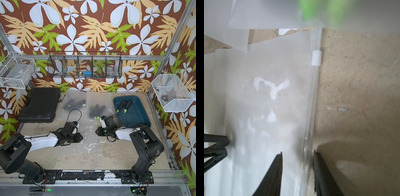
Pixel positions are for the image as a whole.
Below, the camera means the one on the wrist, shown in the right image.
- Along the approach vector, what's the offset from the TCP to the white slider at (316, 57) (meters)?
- Roughly 0.041 meters
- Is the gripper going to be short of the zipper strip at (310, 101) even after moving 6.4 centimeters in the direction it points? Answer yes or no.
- No
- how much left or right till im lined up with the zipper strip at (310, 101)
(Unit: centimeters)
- 1.2 centimeters to the right
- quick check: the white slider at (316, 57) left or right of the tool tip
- Right
